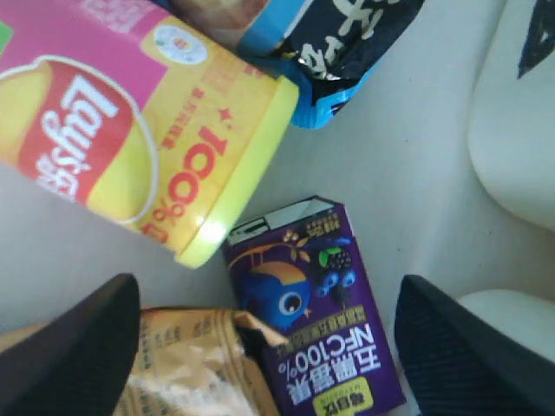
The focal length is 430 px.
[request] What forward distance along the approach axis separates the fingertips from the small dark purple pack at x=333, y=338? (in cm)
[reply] 3.0 centimeters
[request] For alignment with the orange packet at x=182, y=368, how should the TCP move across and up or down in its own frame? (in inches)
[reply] 1.2 inches left / 1.2 inches down
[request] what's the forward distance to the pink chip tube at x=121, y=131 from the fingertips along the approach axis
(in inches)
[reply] 0.3 inches
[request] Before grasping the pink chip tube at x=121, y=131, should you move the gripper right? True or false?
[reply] false
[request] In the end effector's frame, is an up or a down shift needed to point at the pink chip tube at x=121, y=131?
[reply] up
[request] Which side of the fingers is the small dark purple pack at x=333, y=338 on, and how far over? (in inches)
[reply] 0.9 inches right
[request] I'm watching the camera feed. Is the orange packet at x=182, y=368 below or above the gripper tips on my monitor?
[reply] below
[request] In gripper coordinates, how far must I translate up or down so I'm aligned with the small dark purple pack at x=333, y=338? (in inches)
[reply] 1.5 inches down
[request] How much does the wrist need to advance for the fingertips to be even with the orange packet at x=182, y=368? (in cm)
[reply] 0.7 centimeters
